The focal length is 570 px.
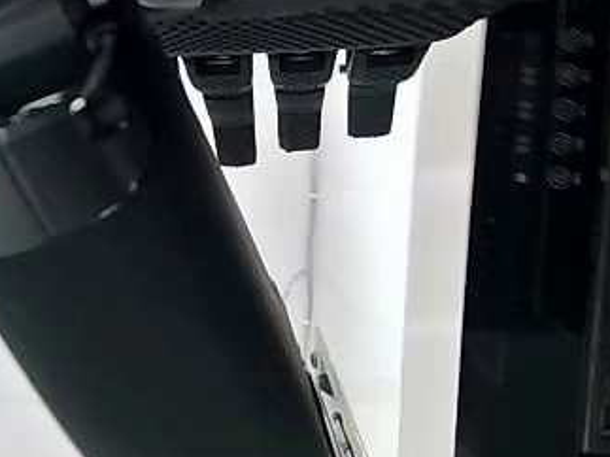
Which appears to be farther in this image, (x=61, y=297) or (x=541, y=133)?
(x=541, y=133)

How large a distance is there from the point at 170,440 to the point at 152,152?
4.0 cm

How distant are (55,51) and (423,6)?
43 mm

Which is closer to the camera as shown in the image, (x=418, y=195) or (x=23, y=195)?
(x=23, y=195)

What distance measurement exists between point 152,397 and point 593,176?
1.561ft

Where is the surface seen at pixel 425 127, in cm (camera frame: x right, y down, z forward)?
(8.2, -7.1, 41.0)

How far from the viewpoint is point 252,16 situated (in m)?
0.064

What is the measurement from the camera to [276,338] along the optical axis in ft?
0.265

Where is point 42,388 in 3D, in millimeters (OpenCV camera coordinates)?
(-34, 21, 71)

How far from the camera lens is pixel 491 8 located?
7.1 centimetres

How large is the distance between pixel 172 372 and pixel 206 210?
2.1 cm

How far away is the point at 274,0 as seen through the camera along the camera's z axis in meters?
0.060

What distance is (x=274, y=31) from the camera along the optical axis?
85mm

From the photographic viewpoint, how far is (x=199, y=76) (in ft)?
0.436

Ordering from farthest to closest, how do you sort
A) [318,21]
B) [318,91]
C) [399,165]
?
[399,165] > [318,91] > [318,21]

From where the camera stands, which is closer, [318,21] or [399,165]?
[318,21]

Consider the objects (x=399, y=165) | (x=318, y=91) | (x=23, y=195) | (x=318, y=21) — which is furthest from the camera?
(x=399, y=165)

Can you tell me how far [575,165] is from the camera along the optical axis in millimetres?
474

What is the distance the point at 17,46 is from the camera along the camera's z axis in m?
0.053

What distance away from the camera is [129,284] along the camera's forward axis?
6.3cm

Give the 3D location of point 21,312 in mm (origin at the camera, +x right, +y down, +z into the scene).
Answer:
(-32, 10, 62)

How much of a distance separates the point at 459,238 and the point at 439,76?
118mm
